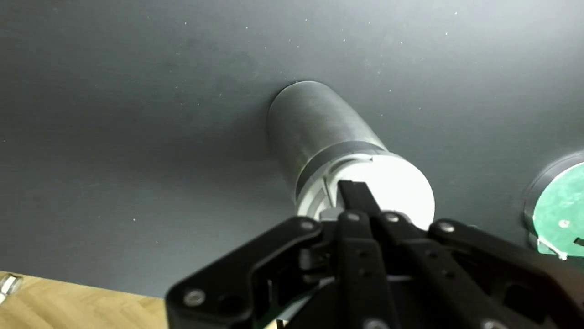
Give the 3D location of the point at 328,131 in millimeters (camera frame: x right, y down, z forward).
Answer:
(25, -25, 245)

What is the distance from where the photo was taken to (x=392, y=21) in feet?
1.265

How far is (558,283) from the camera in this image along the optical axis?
0.093 m

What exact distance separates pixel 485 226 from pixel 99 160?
560 millimetres

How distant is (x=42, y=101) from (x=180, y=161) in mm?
160

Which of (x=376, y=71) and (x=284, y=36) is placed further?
(x=376, y=71)

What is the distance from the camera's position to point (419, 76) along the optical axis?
416 mm

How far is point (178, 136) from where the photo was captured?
1.340 ft

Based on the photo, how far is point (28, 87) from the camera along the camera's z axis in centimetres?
36.6

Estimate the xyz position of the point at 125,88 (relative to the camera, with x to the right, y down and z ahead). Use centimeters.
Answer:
(-19.0, -8.8, 37.9)

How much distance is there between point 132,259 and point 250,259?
1.441 feet

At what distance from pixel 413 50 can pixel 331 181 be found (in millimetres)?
287

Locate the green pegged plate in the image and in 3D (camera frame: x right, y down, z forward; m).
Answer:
(558, 210), at (0.398, 0.067, 0.503)

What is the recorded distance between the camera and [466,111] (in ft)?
1.453

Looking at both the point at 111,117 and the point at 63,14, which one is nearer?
the point at 63,14

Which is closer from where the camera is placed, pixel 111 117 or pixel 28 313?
pixel 111 117

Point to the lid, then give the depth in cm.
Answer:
(403,194), 19.2 cm

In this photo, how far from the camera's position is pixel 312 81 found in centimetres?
39.5

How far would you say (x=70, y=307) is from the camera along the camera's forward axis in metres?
1.440
